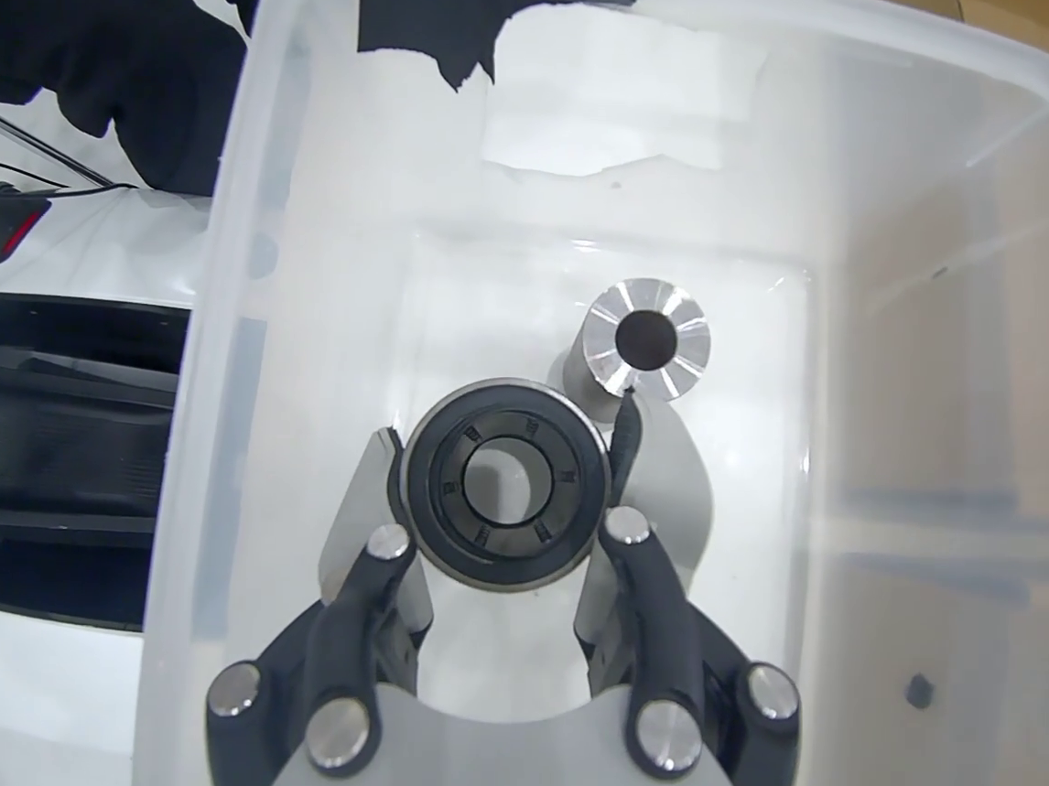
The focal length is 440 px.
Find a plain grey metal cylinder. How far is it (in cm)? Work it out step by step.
Location: (643, 337)
Edge pixels: (581, 327), (696, 381)
Span in pixels = √((696 - 581)² + (381 - 327)²) = 127 px
Physical span ≈ 3.7 cm
Depth = focal length · physical span / span in pixels = 440 · 3.7 / 127 = 12.8 cm
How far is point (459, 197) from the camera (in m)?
0.166
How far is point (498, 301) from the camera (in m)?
0.177
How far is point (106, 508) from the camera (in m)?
0.456
